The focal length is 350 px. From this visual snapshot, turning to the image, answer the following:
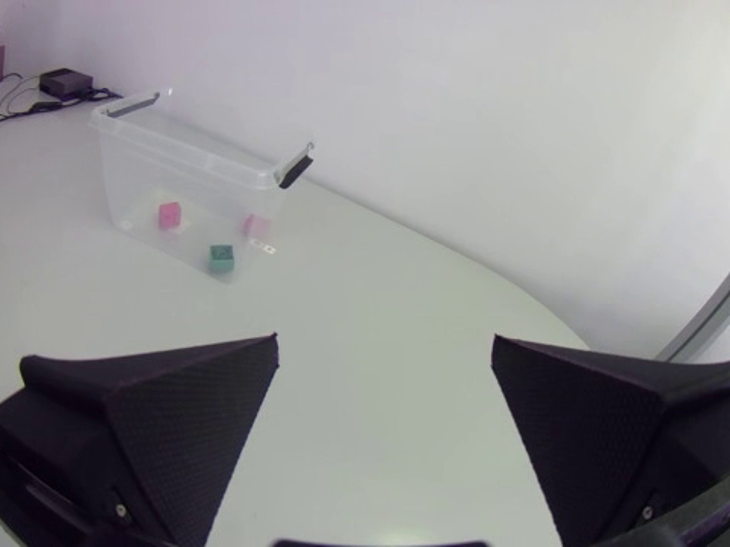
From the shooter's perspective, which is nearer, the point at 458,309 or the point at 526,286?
the point at 458,309

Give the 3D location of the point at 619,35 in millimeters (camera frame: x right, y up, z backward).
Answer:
(464, 437, -390)

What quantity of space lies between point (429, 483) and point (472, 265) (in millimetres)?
483

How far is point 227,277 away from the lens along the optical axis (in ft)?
1.417

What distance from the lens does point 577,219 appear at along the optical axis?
0.619 meters

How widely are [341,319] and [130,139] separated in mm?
352

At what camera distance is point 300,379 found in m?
0.370

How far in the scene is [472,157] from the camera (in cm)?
61.9

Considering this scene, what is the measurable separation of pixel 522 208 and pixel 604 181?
0.623 ft

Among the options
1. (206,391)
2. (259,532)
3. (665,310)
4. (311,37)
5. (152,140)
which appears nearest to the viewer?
(206,391)

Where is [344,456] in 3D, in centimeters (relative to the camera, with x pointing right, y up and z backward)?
(-2.3, -18.6, -31.7)

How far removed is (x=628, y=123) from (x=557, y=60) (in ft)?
0.631

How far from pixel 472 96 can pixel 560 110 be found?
172mm

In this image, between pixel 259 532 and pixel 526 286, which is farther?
pixel 526 286

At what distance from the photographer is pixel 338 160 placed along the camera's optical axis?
0.699 m

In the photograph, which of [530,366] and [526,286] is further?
[526,286]

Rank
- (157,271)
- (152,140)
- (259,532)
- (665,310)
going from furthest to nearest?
(665,310), (157,271), (152,140), (259,532)

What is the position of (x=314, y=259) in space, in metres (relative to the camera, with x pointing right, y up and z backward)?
(-0.079, 0.022, -0.536)

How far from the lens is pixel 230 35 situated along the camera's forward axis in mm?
594

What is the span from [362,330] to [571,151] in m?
0.512

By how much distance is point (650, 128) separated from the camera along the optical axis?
1.519 ft

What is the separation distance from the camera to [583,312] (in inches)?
28.68

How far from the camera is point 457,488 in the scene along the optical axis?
1.051 feet
